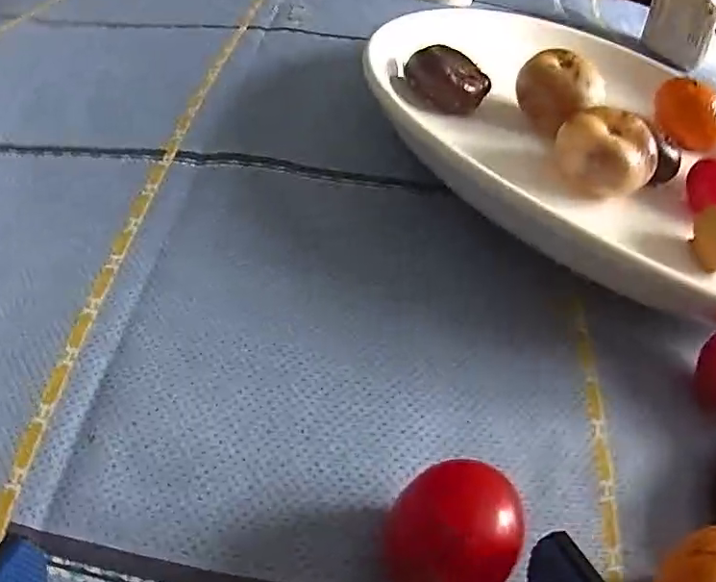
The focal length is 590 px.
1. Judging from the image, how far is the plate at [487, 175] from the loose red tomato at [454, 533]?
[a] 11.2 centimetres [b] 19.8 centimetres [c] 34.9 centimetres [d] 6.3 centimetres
a
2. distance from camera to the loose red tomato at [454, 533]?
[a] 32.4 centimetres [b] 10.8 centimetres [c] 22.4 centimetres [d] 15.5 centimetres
b
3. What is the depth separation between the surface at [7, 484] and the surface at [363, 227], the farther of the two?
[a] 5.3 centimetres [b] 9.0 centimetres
b
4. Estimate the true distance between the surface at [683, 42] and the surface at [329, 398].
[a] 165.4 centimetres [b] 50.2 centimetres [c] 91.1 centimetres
b
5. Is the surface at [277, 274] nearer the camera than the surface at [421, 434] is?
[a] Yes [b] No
b
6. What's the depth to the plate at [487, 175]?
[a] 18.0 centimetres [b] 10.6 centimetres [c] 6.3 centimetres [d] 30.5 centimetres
a
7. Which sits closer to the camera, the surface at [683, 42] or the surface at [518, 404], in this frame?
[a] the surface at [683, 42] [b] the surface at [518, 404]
b
